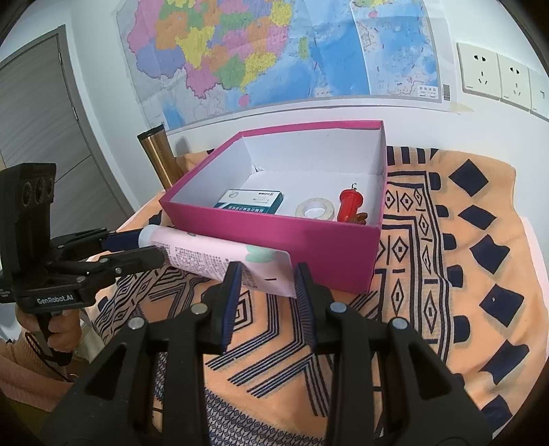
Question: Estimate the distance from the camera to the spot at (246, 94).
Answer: 16.4 in

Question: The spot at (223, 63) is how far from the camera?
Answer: 15.2 in

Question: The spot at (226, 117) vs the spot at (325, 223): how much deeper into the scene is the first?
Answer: 13.0 in

